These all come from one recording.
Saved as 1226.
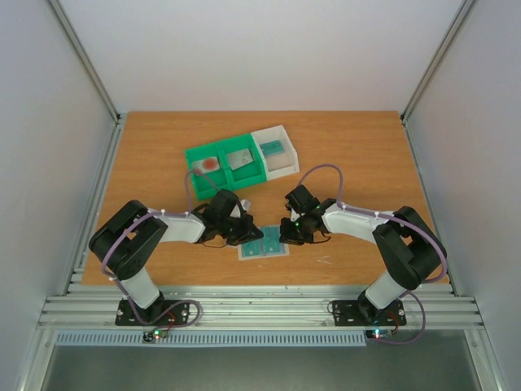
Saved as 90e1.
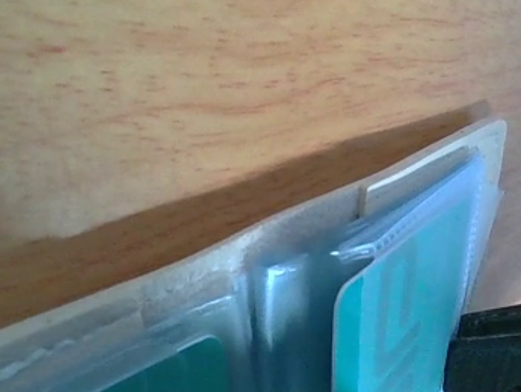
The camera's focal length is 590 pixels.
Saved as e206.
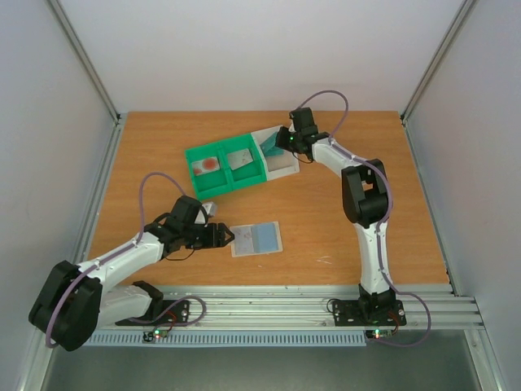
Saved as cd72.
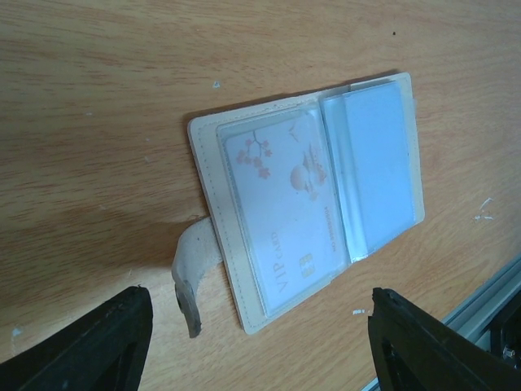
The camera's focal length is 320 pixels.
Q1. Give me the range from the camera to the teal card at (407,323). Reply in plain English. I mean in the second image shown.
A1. Approximately 0.117 m.

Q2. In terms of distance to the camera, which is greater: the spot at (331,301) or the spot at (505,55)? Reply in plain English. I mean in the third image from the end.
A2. Probably the spot at (505,55).

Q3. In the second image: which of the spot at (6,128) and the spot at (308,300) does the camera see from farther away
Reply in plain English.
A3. Farther: the spot at (308,300)

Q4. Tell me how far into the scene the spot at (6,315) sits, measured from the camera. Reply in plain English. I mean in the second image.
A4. Estimated at 0.070 m.

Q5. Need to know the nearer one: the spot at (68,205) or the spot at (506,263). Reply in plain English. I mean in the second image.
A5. The spot at (68,205).

